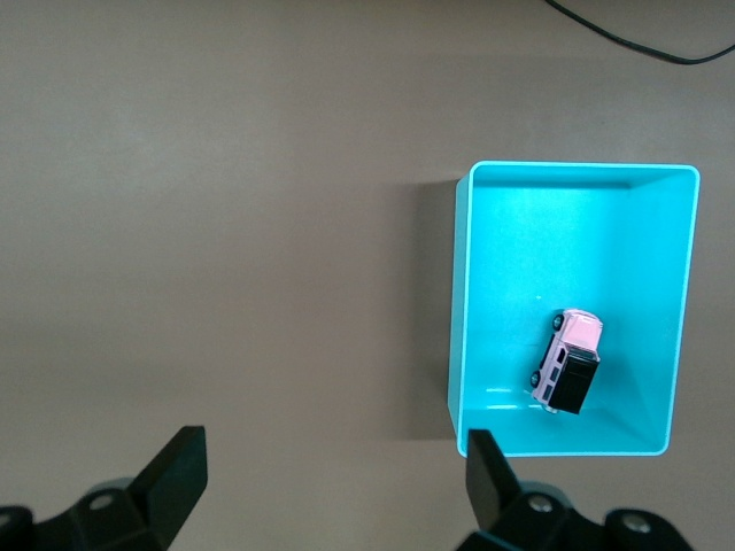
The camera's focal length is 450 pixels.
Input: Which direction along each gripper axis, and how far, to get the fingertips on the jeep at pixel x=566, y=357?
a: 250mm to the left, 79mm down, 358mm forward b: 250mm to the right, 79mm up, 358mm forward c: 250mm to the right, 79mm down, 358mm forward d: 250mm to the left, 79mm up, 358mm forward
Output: c
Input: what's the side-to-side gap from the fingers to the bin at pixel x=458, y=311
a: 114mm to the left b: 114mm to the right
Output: b
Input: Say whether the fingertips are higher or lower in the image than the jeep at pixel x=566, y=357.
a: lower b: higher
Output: a
